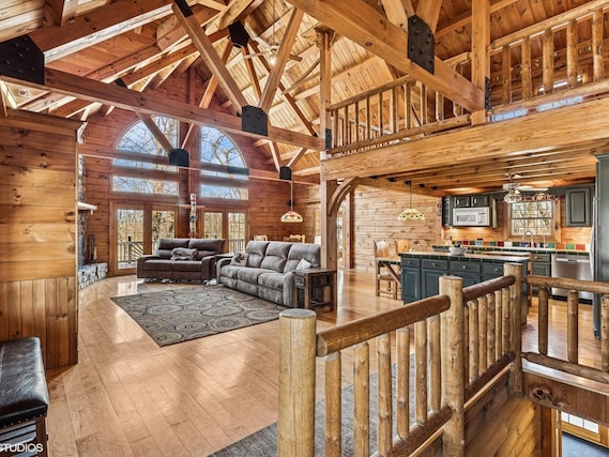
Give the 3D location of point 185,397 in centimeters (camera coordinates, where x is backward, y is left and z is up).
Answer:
(-244, 93, -132)

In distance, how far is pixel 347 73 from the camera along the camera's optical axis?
6.93 meters

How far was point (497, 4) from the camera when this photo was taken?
178 inches

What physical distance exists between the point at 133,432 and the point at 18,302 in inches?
66.1

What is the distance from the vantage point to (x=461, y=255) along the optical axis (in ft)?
15.4

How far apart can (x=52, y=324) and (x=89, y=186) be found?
21.9 ft

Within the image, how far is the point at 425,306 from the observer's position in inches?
69.8

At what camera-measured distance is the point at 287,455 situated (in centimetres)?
119

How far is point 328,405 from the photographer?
1.29 meters

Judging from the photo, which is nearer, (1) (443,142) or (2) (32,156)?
(2) (32,156)

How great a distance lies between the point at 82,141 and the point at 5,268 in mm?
5613

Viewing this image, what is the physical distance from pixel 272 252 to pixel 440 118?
385 cm

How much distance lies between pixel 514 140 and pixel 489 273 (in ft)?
6.21

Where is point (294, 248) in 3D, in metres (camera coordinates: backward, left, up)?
(-5.89, 0.19, -0.38)

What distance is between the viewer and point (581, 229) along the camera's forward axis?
6.15m

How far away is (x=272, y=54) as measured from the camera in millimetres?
6355

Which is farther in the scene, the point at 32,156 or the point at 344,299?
the point at 344,299

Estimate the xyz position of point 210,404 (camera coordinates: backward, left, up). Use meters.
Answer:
(-2.36, 0.71, -1.33)

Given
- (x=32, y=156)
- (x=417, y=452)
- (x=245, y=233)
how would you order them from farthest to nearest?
1. (x=245, y=233)
2. (x=32, y=156)
3. (x=417, y=452)

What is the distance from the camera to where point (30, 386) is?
164cm

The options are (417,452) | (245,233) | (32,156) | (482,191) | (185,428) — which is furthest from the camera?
(245,233)

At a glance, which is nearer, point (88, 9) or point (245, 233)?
point (88, 9)

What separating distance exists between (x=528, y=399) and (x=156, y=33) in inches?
261
